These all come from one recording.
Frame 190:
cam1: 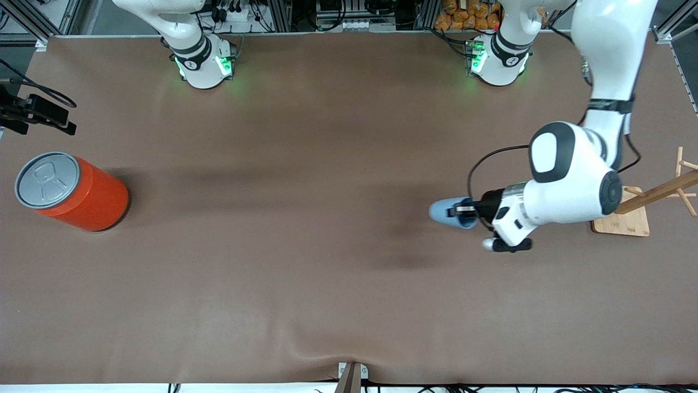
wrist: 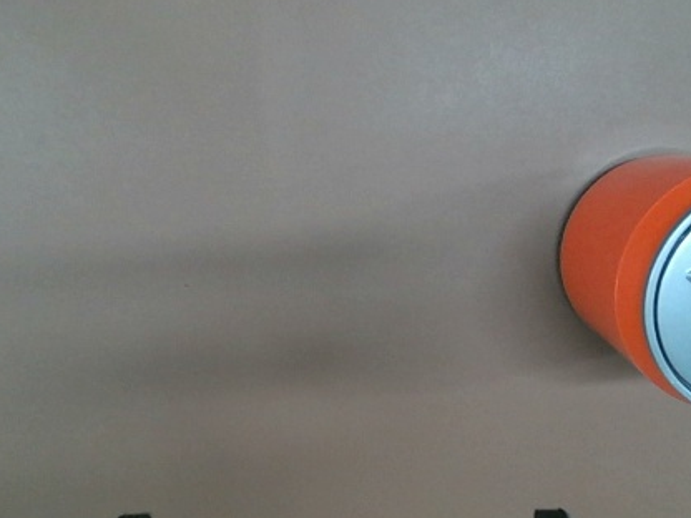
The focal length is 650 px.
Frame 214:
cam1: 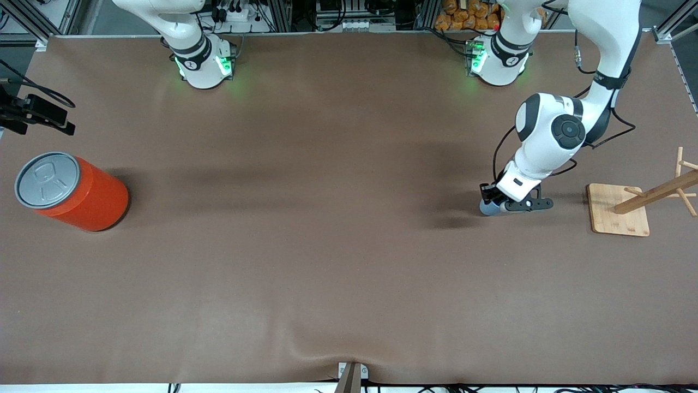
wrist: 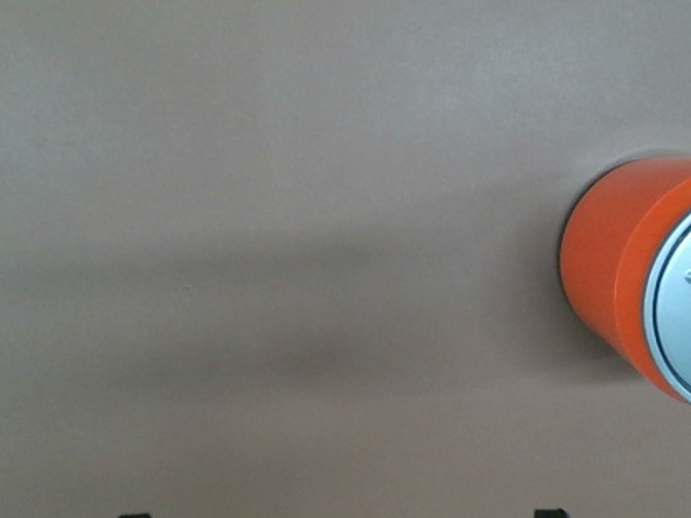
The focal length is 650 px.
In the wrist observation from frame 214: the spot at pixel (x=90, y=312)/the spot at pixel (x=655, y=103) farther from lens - The spot at pixel (x=90, y=312).
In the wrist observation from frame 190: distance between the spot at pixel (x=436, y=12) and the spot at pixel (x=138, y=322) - 41.2 cm.
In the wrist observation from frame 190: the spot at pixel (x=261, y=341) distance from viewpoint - 64.7 cm.
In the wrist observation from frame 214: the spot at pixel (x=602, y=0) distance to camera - 56.0 cm.
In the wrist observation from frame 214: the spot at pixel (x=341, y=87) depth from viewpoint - 59.7 cm.
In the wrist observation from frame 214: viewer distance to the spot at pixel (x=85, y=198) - 64.0 cm.
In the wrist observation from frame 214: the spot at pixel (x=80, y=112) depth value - 62.5 cm.
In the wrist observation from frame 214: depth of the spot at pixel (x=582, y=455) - 63.4 cm.
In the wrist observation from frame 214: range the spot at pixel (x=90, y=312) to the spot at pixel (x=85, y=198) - 11.5 cm.
